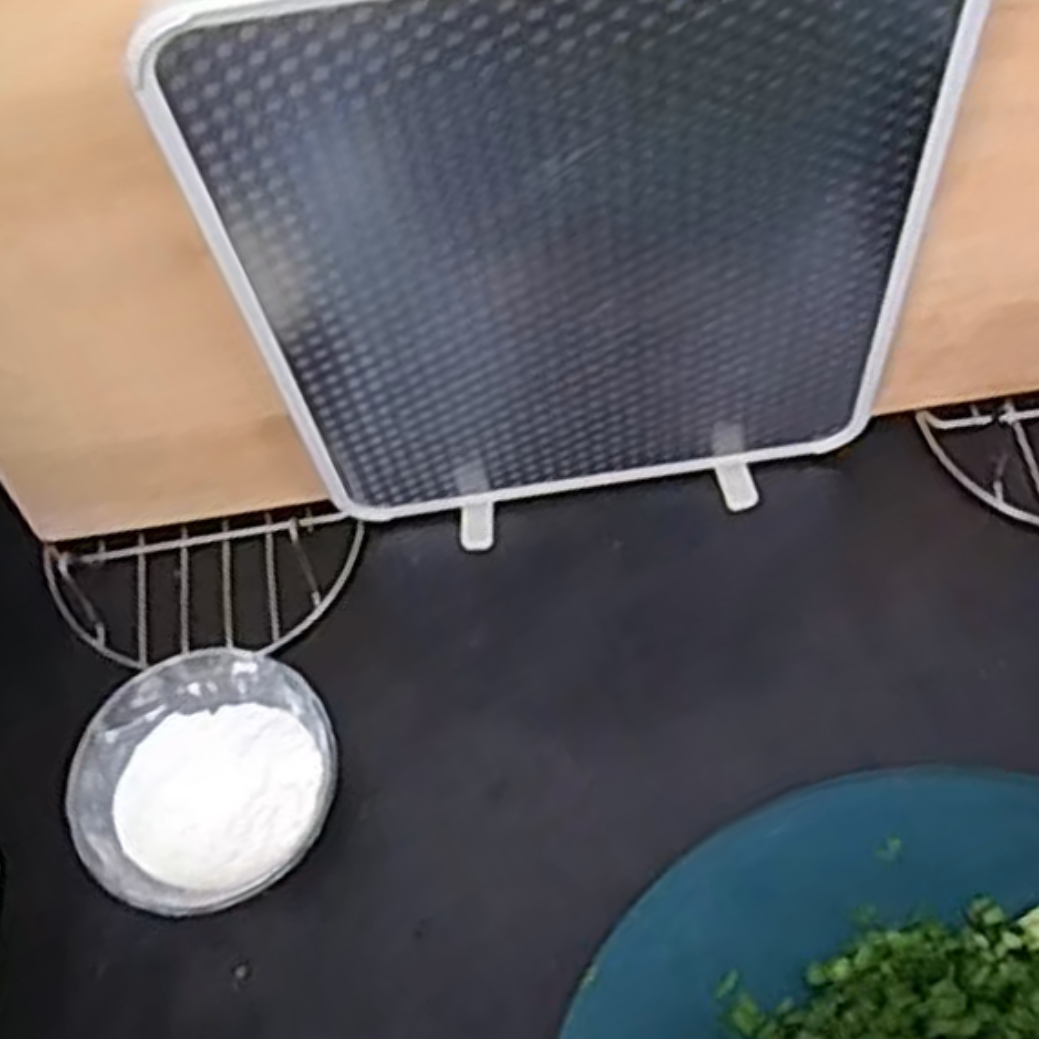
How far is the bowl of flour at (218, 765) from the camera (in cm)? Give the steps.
Edges: (65, 782), (338, 782)
Physical size ≈ 13.2 cm
Size in pixels = 338 − 65 = 273 px
Focal length ≈ 1280 px
Depth = focal length × physical size / size in pixels = 1280 × 13.2 / 273 = 61.9 cm
